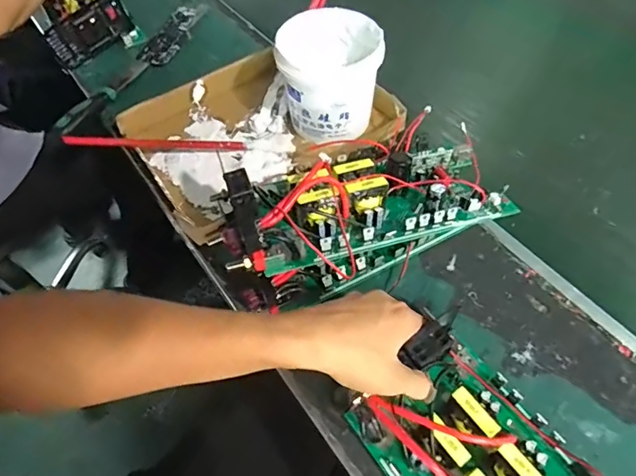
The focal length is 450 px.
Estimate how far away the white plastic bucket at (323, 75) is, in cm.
56.4
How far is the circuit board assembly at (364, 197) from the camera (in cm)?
45.7
